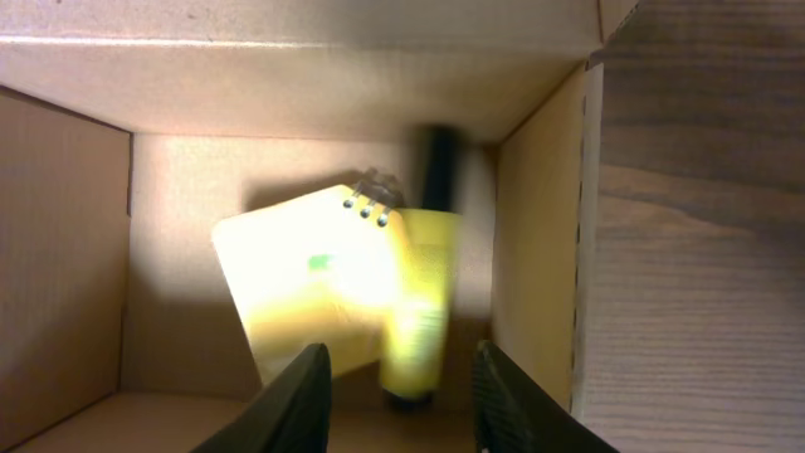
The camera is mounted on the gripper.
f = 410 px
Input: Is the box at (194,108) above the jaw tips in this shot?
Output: yes
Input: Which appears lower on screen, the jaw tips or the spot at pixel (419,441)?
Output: the spot at pixel (419,441)
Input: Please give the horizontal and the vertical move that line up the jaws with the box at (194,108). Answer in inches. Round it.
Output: 3 in left, then 2 in up
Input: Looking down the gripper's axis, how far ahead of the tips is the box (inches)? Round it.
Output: 4 in
